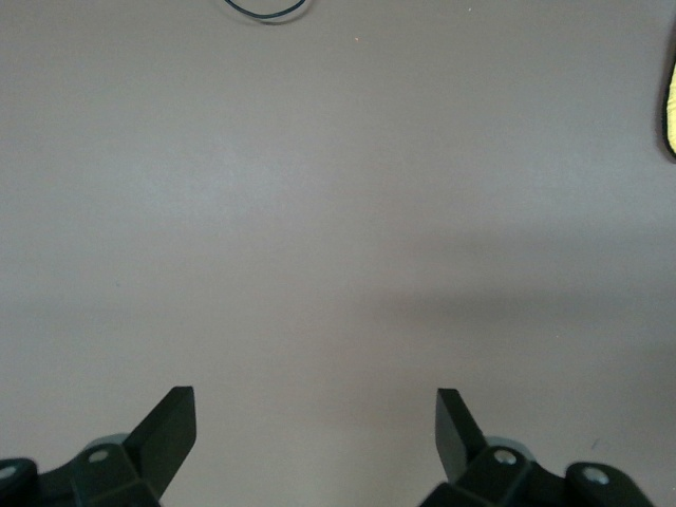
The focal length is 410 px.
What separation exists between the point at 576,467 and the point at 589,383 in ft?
1.98

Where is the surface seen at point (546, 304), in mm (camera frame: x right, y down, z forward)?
(296, 67, 587)

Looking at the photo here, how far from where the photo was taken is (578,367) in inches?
23.46

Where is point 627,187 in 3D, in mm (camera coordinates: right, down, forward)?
(400, -99, 566)

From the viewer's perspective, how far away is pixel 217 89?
567mm

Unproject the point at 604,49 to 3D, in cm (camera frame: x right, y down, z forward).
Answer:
(35.5, -28.2, 54.8)

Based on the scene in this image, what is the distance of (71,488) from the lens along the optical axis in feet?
0.32

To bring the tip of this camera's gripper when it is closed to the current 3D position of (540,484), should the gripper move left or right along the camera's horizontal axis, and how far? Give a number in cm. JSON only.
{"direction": "right", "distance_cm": 5.9}

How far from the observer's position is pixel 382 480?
0.62 m

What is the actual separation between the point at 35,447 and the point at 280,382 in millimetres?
402

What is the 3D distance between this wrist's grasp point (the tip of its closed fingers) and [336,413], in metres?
0.48

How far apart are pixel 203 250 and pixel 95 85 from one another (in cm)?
27.6

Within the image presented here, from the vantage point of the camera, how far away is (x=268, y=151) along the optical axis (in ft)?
1.88

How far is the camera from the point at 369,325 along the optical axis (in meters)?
0.60

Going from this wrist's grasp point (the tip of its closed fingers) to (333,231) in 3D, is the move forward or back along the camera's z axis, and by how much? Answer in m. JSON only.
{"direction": "forward", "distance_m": 0.418}

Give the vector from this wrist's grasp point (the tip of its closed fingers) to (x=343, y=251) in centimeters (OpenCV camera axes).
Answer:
(1.4, -7.1, 42.1)

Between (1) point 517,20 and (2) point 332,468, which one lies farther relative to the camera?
(2) point 332,468

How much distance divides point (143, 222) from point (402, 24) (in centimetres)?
45.7

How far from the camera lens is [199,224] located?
1.929ft

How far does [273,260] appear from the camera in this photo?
590 mm

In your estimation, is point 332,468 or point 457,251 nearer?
point 457,251

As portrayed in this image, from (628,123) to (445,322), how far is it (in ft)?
1.22

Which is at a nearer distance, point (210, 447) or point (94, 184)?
point (94, 184)

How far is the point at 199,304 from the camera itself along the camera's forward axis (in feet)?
1.97

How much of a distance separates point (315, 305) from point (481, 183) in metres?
0.29
